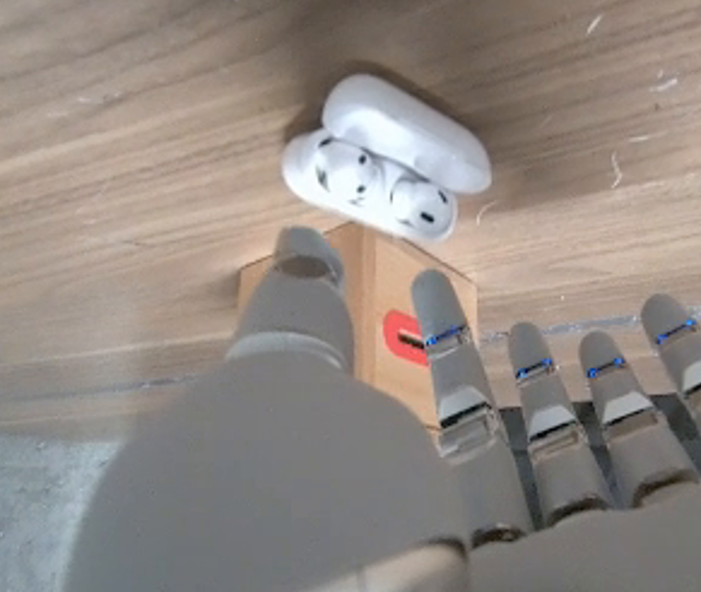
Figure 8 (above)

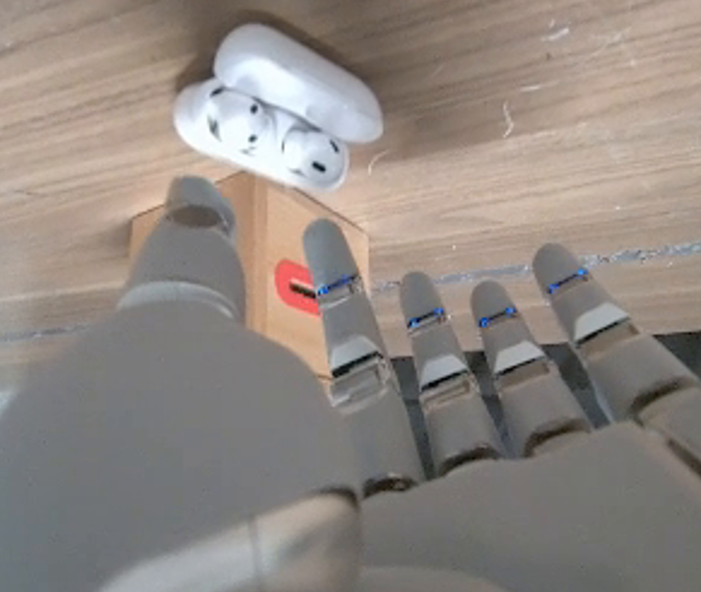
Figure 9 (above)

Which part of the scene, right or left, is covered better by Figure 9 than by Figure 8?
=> right
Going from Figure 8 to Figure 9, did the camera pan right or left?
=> right
